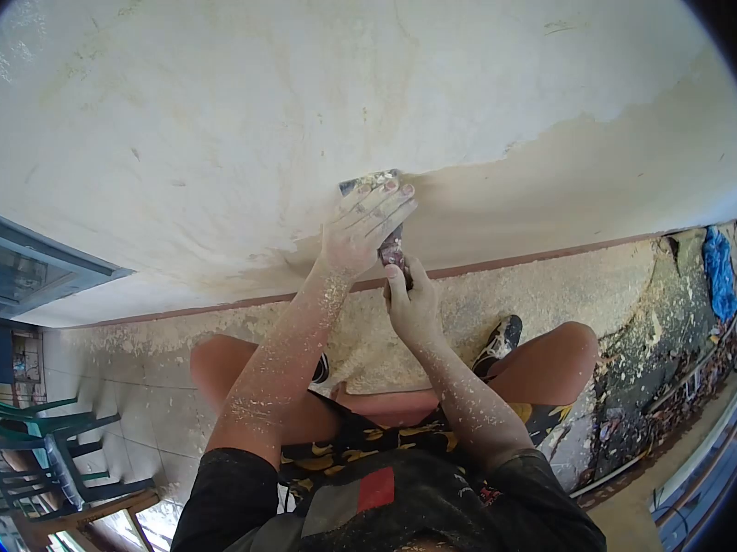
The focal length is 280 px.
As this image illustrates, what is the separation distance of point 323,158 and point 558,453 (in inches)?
42.54

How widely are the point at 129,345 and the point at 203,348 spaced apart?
98.5 centimetres

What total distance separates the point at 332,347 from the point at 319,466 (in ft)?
1.51

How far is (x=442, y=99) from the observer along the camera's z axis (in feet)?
0.60

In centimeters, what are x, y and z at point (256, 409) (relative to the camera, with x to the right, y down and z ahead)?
(-12.3, 14.9, 27.2)

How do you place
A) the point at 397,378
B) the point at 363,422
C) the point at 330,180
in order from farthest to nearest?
1. the point at 397,378
2. the point at 363,422
3. the point at 330,180

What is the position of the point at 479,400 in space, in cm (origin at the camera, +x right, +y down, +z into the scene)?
(14.3, 15.7, 31.6)

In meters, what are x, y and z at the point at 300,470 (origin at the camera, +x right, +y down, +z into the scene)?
(-0.109, 0.328, 0.383)

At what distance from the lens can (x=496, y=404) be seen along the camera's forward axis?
314mm

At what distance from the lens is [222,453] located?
0.21 meters

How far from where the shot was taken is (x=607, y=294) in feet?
2.45

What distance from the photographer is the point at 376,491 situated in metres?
0.23

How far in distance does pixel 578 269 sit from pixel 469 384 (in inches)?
30.35

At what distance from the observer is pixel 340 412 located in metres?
0.47

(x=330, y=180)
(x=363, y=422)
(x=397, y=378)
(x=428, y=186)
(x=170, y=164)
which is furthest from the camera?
(x=397, y=378)

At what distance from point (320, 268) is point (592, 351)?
0.43m

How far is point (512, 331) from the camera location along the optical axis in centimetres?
73.8

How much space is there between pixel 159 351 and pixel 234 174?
1.04m

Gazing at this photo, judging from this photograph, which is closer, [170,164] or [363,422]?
[170,164]

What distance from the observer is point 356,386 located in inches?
31.49

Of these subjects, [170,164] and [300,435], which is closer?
[170,164]

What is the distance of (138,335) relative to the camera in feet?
3.01
